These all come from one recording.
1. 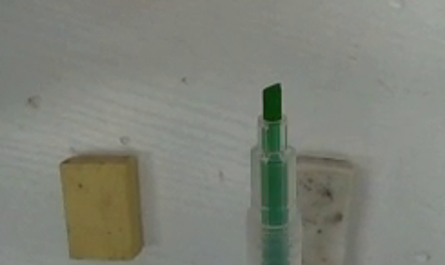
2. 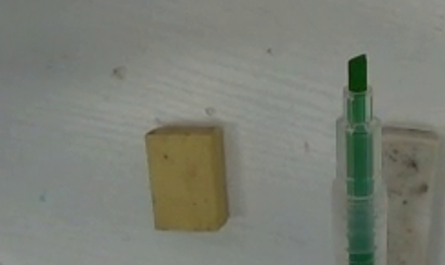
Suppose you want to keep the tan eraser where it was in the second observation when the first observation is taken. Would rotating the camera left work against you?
no

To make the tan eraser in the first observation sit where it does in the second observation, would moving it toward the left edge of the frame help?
no

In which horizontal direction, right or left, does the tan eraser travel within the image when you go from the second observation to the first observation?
left

